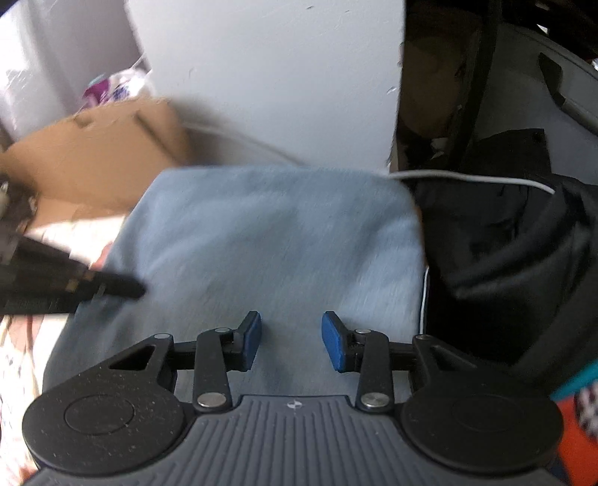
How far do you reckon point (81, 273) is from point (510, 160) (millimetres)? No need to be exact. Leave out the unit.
450
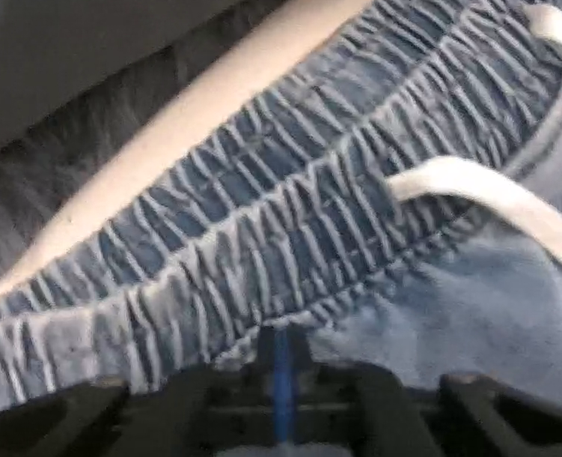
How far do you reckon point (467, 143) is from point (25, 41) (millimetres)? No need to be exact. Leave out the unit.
134
